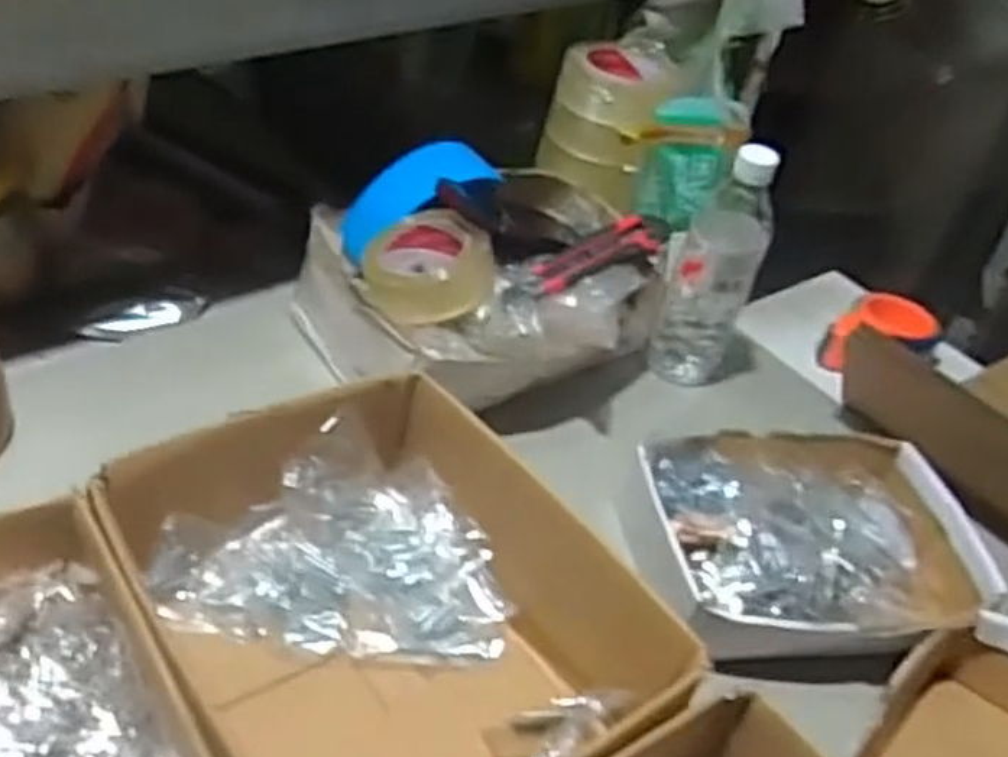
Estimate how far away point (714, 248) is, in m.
0.877
